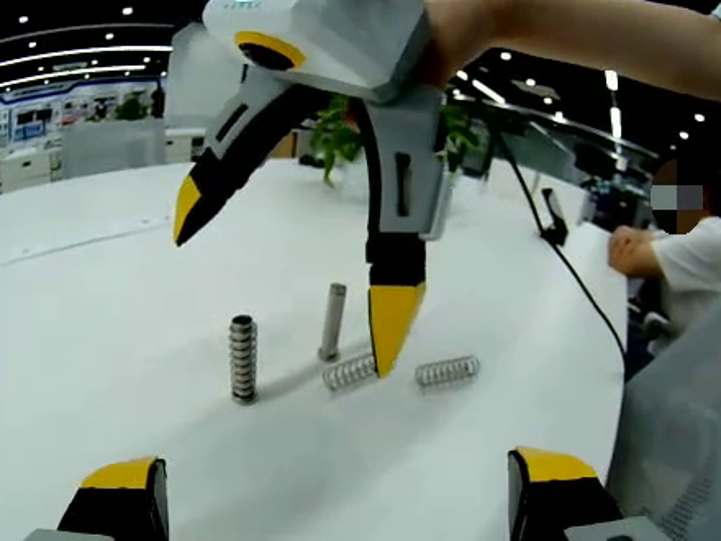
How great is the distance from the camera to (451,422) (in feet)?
0.702

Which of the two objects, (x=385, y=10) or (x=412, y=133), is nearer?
(x=385, y=10)

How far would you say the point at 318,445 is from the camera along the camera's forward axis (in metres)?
0.181

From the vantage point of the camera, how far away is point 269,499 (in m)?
0.142

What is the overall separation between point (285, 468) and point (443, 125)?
0.186m

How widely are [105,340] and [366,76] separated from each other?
258 millimetres

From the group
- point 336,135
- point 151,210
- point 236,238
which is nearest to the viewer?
point 236,238

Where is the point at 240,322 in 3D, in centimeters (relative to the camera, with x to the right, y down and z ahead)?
(-6.5, 2.7, 17.8)

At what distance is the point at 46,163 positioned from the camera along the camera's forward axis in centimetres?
157.6

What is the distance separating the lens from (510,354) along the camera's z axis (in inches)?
11.89

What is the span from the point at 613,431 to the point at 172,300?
41.3 centimetres

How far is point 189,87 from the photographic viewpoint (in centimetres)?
422.0

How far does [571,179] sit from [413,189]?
18.261 ft

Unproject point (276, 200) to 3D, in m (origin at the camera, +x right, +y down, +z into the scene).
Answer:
(-0.164, -0.139, 0.663)

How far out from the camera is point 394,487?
16.1 centimetres

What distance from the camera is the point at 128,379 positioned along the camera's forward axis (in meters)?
0.189

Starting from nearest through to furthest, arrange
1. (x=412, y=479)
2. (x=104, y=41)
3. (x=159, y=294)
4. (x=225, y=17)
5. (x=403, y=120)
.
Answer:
(x=225, y=17) < (x=403, y=120) < (x=412, y=479) < (x=159, y=294) < (x=104, y=41)

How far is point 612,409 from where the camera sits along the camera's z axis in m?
0.242

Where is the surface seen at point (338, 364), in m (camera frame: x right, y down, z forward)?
(-0.015, 0.067, 0.242)

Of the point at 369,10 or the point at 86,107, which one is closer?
the point at 369,10

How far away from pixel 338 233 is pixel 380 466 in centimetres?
39.8

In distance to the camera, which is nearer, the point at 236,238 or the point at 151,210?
the point at 236,238

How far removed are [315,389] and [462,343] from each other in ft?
0.500
